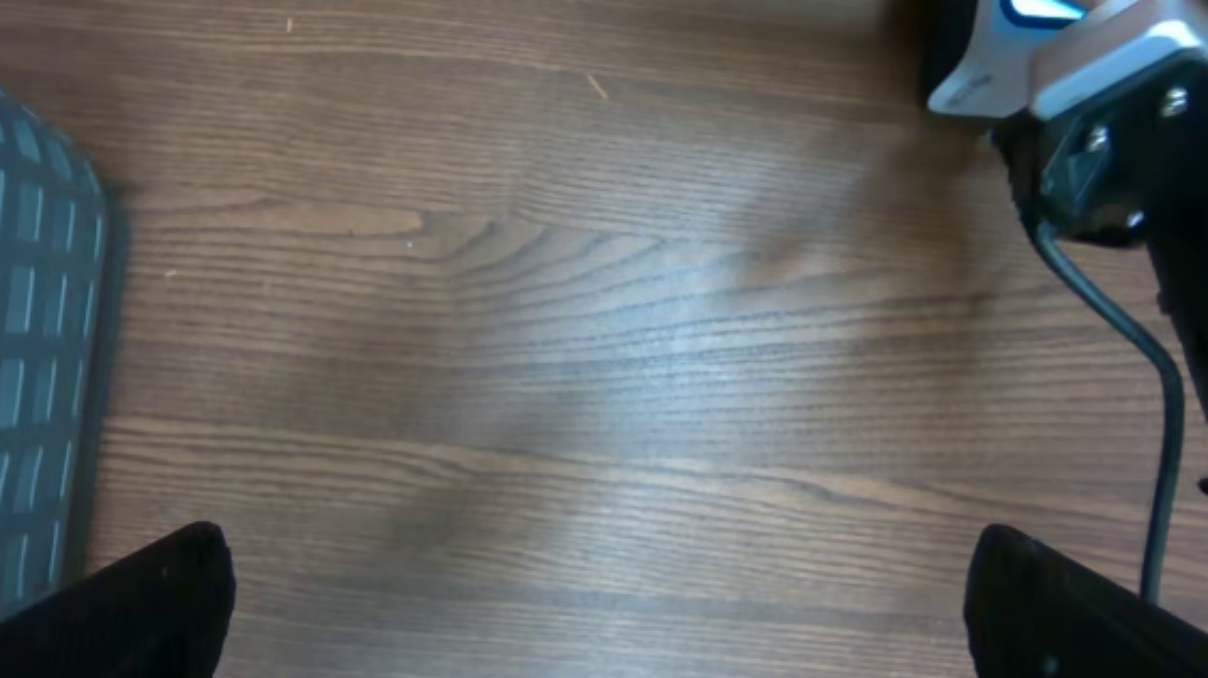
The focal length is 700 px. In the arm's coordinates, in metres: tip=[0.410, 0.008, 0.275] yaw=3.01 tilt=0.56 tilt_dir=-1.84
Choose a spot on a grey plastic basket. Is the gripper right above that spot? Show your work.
Grey plastic basket: at (9, 219)
Going straight down, the gripper lands at: (542, 432)
Gap right in the image ≈ -0.214 m
Gap up in the image ≈ 0.087 m
Image right, in the arm's axes = (cos(yaw), sin(yaw)) = (cos(3.01), sin(3.01)) = (-0.991, 0.131)
Image up, in the arm's axes = (-sin(yaw), cos(yaw)) = (-0.131, -0.991)
Move = gap right · image right + gap up · image up = -0.214 · (-0.991, 0.131) + 0.087 · (-0.131, -0.991) = (0.201, -0.114) m
New position = tip + move = (0.410, 0.008) + (0.201, -0.114) = (0.611, -0.106) m
Length of the move = √(0.201² + (-0.114)²) = 0.231 m
Lined up (within 0.02 m)? 0.231 ≥ 0.02, so no
